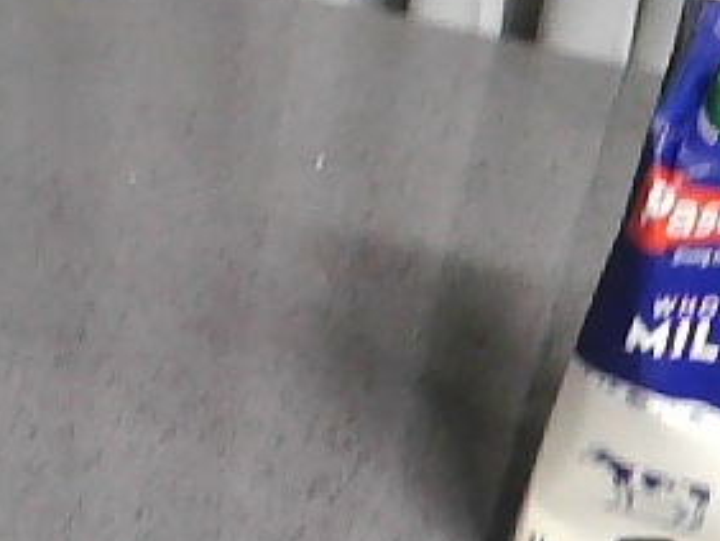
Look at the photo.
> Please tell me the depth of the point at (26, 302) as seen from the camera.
Approximately 20.3 in
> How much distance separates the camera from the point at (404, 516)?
Approximately 17.1 in
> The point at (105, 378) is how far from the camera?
Approximately 19.0 in
